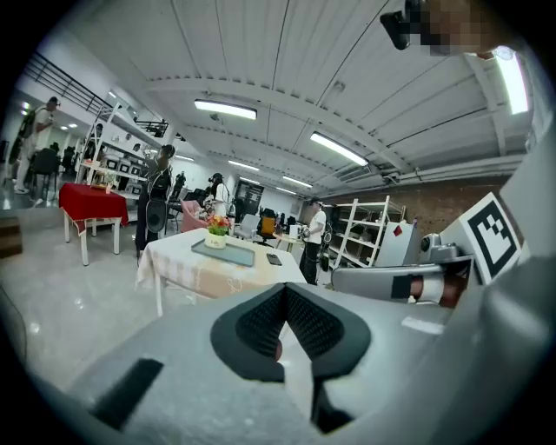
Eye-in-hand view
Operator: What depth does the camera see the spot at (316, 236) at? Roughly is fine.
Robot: 1.9 m.
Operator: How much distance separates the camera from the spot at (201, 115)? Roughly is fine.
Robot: 2.4 m.
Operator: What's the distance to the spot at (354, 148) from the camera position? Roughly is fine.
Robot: 2.4 m.
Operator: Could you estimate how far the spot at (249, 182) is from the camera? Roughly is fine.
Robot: 5.4 m.
